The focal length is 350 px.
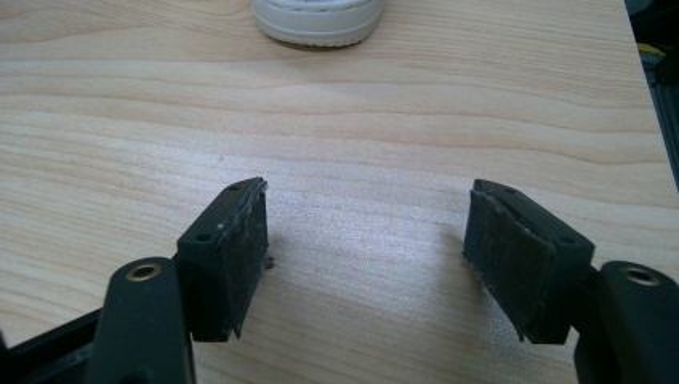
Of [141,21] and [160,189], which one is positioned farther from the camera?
[141,21]

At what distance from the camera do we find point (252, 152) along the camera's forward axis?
4.86 inches

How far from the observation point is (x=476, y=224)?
86mm

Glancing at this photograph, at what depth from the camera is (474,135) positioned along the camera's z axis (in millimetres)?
128

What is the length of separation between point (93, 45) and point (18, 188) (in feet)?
0.235

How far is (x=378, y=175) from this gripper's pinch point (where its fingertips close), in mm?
15

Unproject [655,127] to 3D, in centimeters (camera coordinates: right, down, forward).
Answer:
(12.0, -2.4, 13.1)

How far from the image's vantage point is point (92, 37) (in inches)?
6.03

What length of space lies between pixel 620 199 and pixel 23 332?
0.608ft

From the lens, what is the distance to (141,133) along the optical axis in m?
0.127

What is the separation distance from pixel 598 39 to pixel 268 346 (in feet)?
0.609

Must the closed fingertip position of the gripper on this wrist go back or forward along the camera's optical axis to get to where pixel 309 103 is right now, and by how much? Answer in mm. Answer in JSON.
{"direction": "forward", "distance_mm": 23}

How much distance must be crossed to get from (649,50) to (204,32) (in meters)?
1.378

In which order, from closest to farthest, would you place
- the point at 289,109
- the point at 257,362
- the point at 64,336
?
the point at 64,336 → the point at 257,362 → the point at 289,109

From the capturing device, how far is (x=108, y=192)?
0.379 feet

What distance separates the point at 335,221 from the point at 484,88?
8.3 cm

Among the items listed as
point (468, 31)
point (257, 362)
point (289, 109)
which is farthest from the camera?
point (468, 31)

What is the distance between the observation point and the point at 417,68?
0.145 metres

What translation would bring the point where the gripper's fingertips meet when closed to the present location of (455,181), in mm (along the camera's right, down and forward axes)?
(31, -10, 6)

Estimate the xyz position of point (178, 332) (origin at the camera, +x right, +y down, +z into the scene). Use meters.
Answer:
(-0.023, 0.020, 0.049)

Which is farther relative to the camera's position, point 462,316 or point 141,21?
point 141,21

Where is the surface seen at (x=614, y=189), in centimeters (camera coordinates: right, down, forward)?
(9.4, -0.1, 11.8)

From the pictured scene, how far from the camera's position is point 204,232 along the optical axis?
6.6cm

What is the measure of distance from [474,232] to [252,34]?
5.03 inches

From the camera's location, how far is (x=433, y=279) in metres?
0.102

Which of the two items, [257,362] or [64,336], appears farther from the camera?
[257,362]

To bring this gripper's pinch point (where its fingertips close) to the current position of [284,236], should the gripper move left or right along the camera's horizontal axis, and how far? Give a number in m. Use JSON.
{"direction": "left", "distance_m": 0.026}
